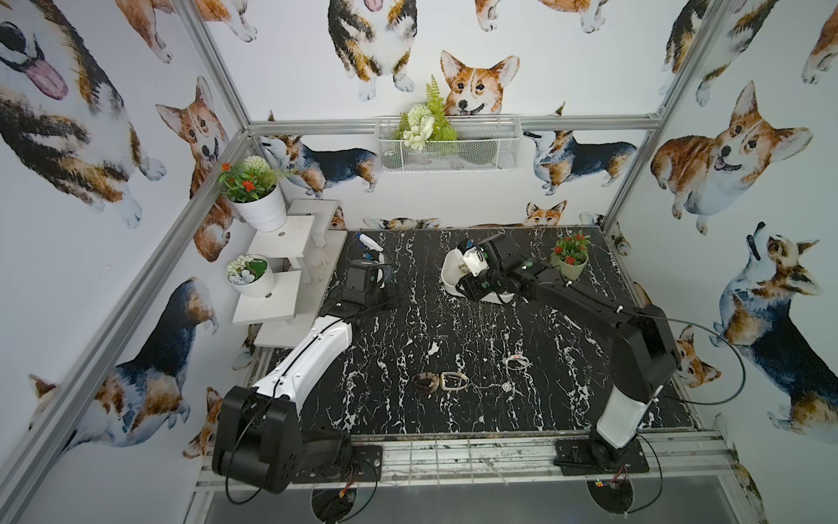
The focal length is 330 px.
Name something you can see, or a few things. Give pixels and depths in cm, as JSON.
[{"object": "white pink band watch", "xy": [513, 362], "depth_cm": 91.0}, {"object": "small white flower pot", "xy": [252, 275], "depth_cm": 80.9}, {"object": "green pot red flowers", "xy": [569, 255], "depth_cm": 100.9}, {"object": "white stepped shelf", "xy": [284, 317], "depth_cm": 82.7}, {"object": "large white flower pot", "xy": [253, 185], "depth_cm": 82.1}, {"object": "green fern white flowers", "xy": [421, 123], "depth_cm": 80.9}]
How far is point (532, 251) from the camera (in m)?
1.178
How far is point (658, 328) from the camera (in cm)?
49.0
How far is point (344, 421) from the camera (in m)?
0.818
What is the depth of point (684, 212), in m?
0.906
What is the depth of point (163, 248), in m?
0.632
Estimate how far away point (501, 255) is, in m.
0.693
